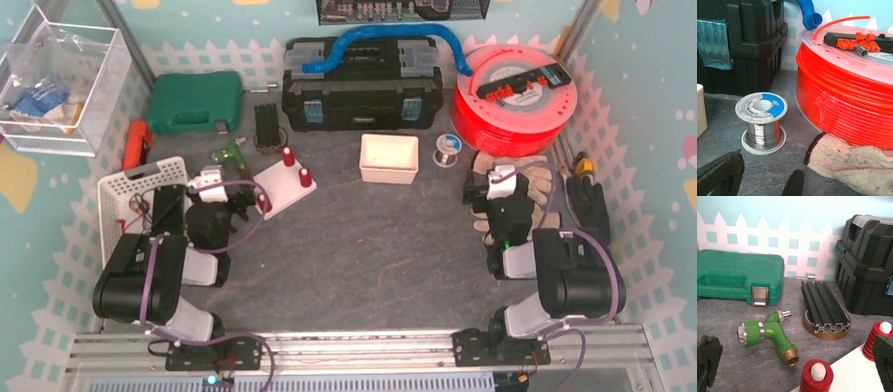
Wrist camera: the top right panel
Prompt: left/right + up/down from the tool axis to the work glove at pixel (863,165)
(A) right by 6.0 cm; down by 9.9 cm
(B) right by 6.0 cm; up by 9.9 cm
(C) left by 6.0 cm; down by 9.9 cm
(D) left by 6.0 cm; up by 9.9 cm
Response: A

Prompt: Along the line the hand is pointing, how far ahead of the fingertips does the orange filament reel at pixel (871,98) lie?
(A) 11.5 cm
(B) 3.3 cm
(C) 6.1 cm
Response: A

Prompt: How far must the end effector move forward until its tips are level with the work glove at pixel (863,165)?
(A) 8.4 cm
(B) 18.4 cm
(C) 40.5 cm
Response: A

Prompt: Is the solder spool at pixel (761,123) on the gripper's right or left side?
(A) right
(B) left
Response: B

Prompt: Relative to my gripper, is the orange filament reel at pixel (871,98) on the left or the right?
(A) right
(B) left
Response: A

